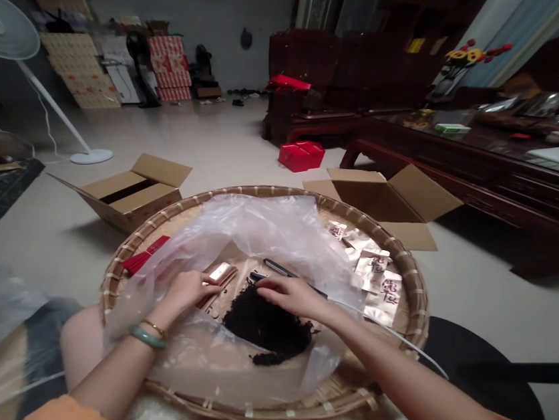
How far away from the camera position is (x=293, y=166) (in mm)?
1769

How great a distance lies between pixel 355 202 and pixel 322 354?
104.0 cm

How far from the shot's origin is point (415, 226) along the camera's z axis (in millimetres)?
934

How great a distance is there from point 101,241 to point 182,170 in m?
0.677

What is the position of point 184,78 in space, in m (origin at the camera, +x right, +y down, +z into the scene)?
(-1.844, -3.350, 3.850)

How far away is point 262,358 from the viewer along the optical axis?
34.8 centimetres

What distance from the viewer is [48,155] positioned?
5.322 ft

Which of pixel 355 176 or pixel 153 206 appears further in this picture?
pixel 355 176

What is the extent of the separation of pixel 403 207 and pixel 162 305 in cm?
106.1

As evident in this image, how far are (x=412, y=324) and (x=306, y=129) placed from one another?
1945 mm

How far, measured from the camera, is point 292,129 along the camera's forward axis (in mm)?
1839

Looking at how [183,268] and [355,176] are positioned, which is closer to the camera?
[183,268]

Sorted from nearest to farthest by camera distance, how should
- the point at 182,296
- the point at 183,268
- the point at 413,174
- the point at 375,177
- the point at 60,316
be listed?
the point at 182,296 < the point at 183,268 < the point at 60,316 < the point at 413,174 < the point at 375,177

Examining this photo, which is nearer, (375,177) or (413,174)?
(413,174)

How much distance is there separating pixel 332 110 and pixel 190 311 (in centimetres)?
229.4

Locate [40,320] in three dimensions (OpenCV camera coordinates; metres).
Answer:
(-0.664, 0.406, 0.477)

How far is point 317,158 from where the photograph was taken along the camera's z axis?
1.781 m

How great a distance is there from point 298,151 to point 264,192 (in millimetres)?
1134

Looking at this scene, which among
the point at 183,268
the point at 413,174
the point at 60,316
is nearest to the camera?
the point at 183,268

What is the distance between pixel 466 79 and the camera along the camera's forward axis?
2534 millimetres

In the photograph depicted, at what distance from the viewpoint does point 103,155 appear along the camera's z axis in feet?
5.796

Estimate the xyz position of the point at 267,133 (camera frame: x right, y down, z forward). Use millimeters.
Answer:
(-151, -1150, 2399)

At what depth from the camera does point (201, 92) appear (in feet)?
13.504
